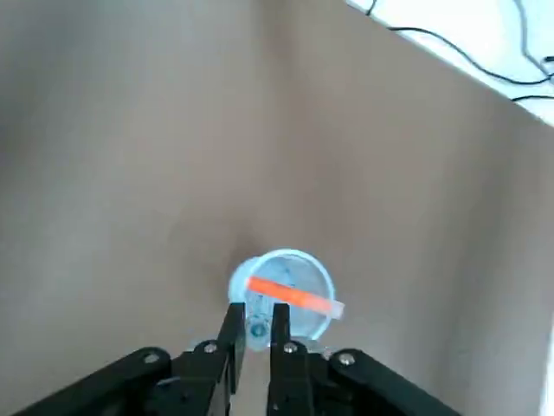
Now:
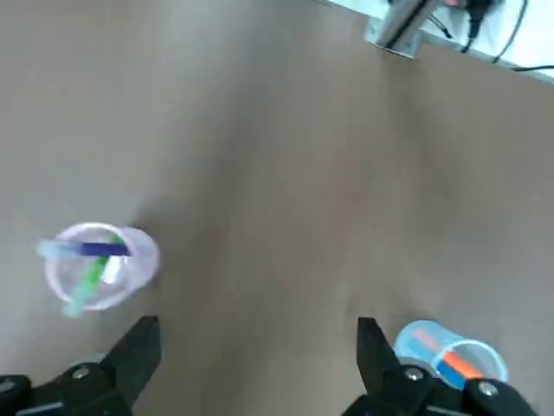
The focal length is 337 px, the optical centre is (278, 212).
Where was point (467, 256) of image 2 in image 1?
[316, 192]
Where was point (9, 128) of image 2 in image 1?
out of view
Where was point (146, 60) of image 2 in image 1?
out of view
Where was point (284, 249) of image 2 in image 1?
[93, 149]
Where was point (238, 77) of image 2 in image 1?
out of view
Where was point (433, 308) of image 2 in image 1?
[272, 244]
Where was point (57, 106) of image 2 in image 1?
out of view
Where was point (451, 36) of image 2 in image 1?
out of view
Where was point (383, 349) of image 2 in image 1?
on the gripper
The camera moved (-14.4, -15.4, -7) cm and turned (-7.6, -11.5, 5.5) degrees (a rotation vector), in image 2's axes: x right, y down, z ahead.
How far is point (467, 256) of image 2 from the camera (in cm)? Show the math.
In image 1: (316, 192)
Lens distortion: small
Without the rotation = (316, 192) rotated by (7.6, 11.5, -5.5) degrees = (384, 137)
Shift in y = 137 - 256 = -119 px
Pixels from centre = 137 - 212 = -75 px
Depth = (focal length * move down - pixels from centre * move ahead) / shift = (337 * (-15.4) - (-75) * (-7)) / (-119) = (-5189.8 - 525) / (-119) = -5714.8 / (-119) = 48.0 cm
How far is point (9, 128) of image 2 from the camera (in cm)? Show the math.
In image 1: out of view, so can't triangulate
Depth ~ 43.8 cm
